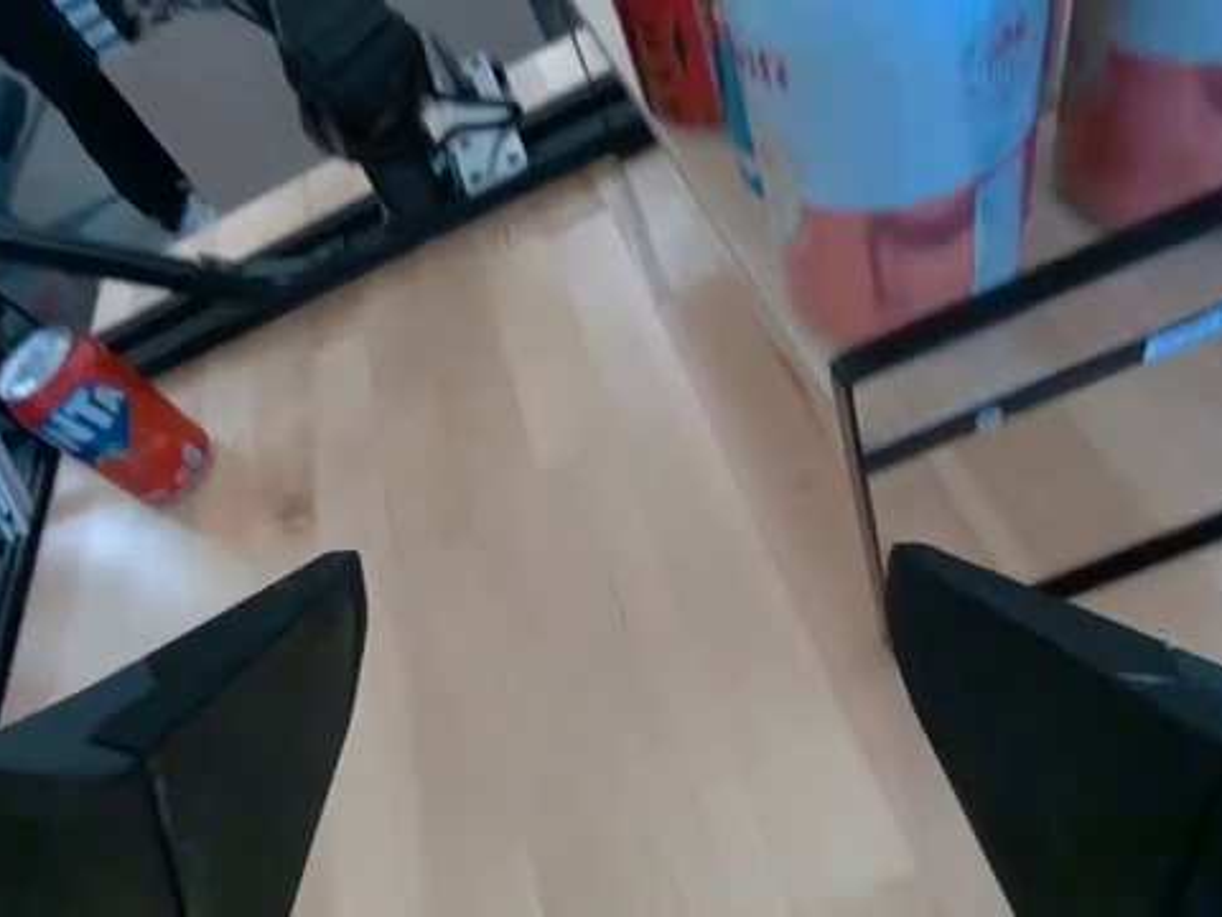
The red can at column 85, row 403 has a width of 6.3 cm.
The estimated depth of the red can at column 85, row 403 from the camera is 48.8 cm.
